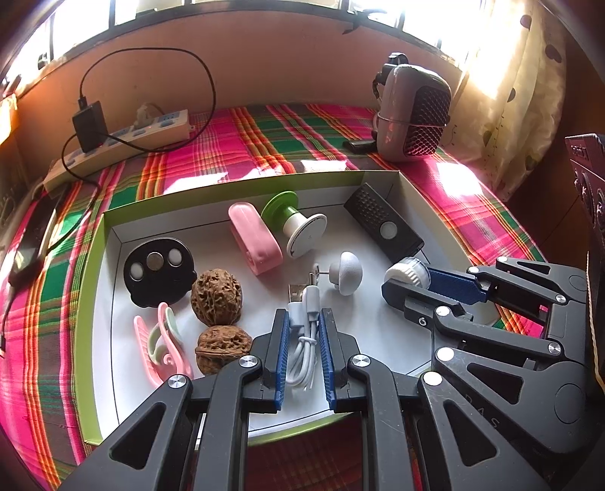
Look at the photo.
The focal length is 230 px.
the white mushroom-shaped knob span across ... 2.1 centimeters
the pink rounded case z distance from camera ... 13.4 centimeters
